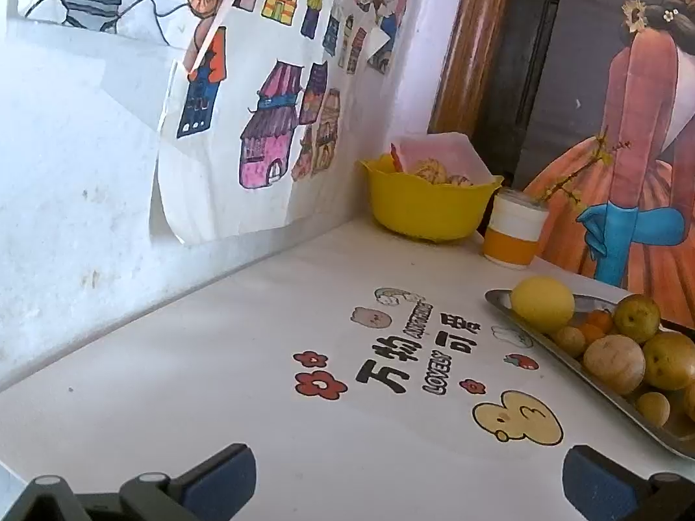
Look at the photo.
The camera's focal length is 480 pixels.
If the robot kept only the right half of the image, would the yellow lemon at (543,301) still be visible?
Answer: yes
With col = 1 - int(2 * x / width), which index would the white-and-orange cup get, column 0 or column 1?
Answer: column 0
